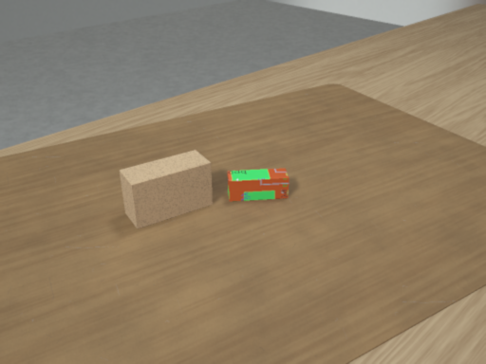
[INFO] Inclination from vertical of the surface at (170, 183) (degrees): 0
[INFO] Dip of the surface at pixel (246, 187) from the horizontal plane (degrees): 90
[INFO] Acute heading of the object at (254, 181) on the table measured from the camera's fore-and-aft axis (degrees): 84
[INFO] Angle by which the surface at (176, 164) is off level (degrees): 0
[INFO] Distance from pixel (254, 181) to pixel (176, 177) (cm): 7.5
